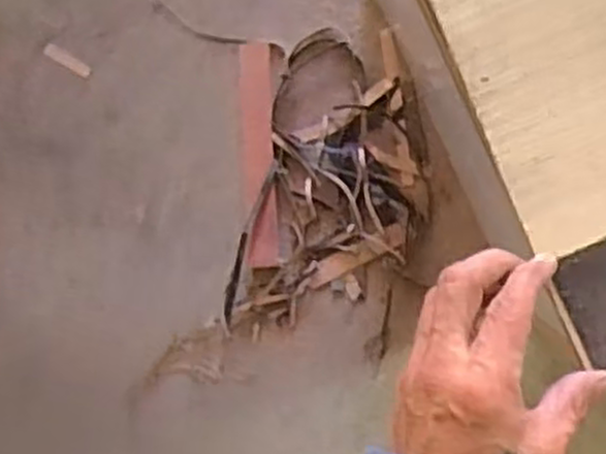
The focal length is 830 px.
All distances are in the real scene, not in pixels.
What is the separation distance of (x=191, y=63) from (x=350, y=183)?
1.008 ft

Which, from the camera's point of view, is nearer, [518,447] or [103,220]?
[518,447]

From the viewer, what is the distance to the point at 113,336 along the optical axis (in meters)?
1.25

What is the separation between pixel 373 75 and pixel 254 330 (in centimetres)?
41.5

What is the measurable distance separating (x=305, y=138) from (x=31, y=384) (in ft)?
1.85

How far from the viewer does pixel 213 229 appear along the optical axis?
1.25 meters

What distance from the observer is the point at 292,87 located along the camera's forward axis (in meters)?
1.22

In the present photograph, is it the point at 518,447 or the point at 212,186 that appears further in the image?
the point at 212,186

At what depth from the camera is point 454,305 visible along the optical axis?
0.39 meters

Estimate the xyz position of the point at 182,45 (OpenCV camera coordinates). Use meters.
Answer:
(-0.183, -0.275, 1.264)

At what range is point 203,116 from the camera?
1.27 m

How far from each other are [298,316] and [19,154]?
0.48 meters

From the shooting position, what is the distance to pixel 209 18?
4.115ft

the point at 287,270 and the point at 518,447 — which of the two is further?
the point at 287,270

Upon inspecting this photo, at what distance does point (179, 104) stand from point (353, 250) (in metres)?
0.35

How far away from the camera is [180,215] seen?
1255 mm

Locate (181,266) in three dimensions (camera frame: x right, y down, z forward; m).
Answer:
(-0.183, 0.060, 1.249)

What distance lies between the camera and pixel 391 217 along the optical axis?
1193 mm

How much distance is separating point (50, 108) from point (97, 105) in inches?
2.78

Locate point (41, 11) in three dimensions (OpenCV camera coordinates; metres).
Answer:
(-0.398, -0.328, 1.273)

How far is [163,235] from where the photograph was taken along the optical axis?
1.25m
